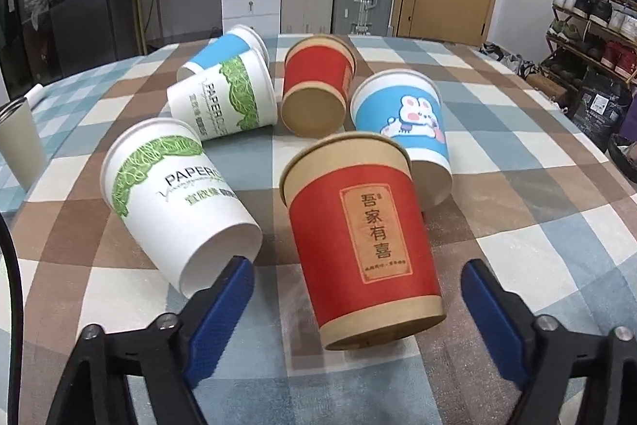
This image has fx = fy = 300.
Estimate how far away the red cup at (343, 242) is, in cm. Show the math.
True span ~ 6.0 cm
Edges: (299, 255), (423, 221)
Span in pixels = sqrt((423 - 299)**2 + (255 - 221)**2) = 129 px
Depth = focal length * true span / span in pixels = 300 * 6.0 / 129 = 14.0 cm
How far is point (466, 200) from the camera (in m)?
0.24
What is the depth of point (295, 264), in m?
0.18
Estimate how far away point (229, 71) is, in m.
0.23
